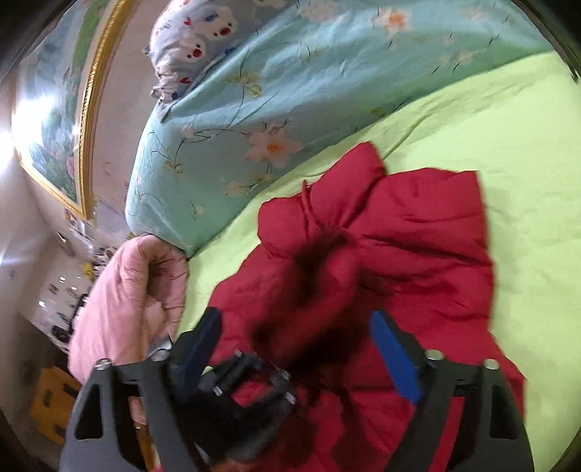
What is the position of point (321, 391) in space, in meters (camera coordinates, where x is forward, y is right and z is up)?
(0.204, 0.029, -0.154)

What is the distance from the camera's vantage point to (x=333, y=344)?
0.196 metres

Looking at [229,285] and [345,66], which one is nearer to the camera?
[345,66]

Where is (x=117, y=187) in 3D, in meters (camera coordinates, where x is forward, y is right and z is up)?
(0.865, -0.925, 0.317)

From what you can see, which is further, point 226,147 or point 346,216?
point 226,147

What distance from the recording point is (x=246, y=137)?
37.0 centimetres

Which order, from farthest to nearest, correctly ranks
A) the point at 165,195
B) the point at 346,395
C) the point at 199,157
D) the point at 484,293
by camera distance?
the point at 165,195 → the point at 199,157 → the point at 346,395 → the point at 484,293

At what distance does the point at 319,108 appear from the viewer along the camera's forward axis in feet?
1.013

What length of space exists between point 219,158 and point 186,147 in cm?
8.0

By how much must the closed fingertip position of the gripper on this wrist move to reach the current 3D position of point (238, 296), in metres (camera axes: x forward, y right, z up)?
(0.186, -0.083, -0.035)

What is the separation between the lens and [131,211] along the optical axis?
2.081ft

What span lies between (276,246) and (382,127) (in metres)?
0.272

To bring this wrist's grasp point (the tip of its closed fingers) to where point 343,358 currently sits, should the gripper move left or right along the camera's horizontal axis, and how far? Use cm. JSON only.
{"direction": "right", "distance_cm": 4.2}

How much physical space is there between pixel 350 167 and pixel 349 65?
0.169 meters

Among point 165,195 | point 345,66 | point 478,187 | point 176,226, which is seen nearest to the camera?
point 478,187

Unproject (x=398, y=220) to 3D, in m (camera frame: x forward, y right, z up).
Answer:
(0.182, 0.092, 0.024)

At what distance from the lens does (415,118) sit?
0.871ft

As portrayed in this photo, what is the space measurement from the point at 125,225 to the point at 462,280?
5.253ft

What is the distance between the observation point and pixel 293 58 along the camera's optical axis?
0.842 feet

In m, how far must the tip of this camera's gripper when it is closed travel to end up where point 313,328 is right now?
0.044

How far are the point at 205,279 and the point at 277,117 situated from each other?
50.3 cm

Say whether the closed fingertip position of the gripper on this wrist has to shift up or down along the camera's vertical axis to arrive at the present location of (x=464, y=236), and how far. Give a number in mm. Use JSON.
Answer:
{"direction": "up", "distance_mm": 46}

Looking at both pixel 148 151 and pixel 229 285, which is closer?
pixel 229 285

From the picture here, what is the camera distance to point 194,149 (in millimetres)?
399

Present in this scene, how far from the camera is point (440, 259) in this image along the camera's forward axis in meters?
0.161

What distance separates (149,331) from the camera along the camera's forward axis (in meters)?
0.606

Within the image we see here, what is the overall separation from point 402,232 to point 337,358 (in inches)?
4.98
